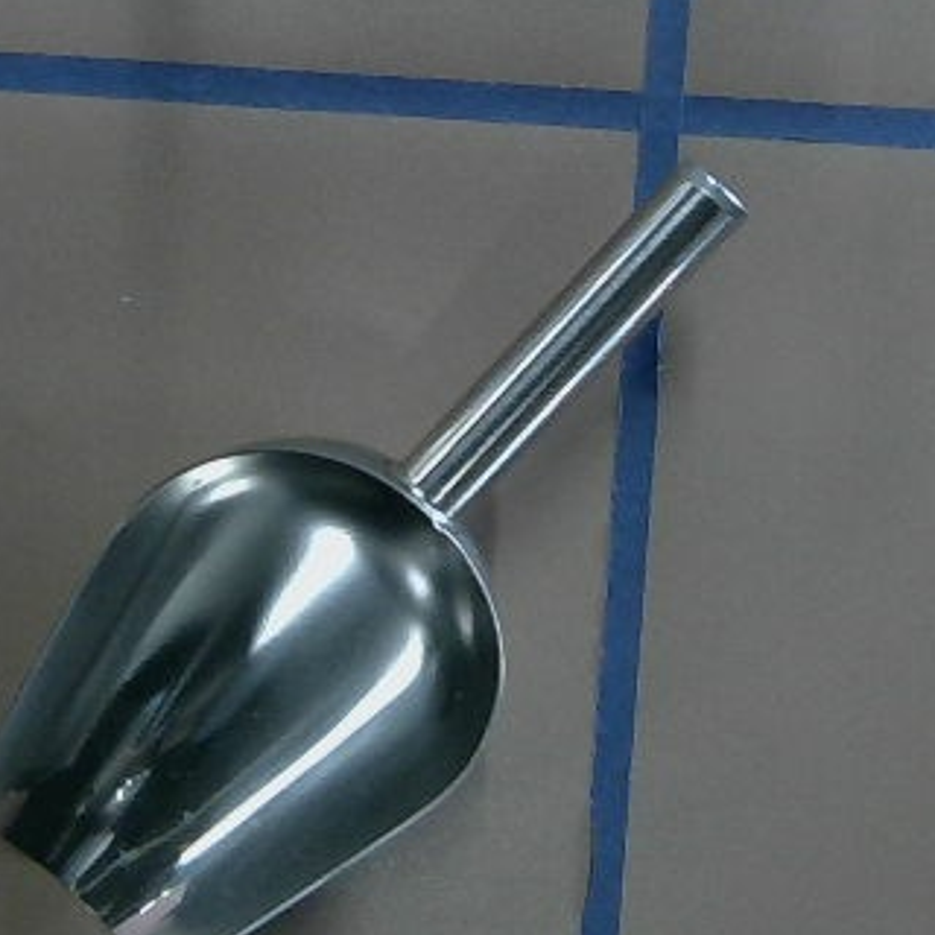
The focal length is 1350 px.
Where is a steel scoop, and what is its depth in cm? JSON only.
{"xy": [249, 717], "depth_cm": 32.2}
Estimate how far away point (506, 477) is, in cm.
34.7
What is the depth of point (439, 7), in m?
0.34
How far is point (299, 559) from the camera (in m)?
0.32
